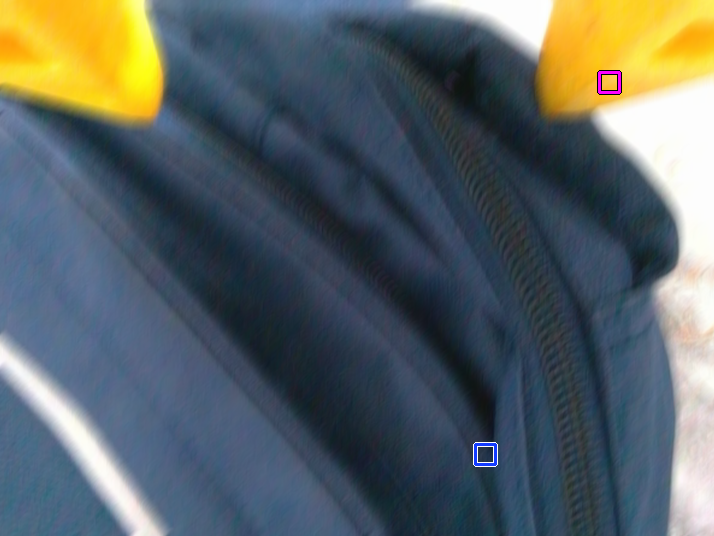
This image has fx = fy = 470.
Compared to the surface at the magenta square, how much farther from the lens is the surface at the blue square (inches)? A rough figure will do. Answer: 1 in
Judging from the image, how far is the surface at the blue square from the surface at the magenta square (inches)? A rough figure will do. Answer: 3 in
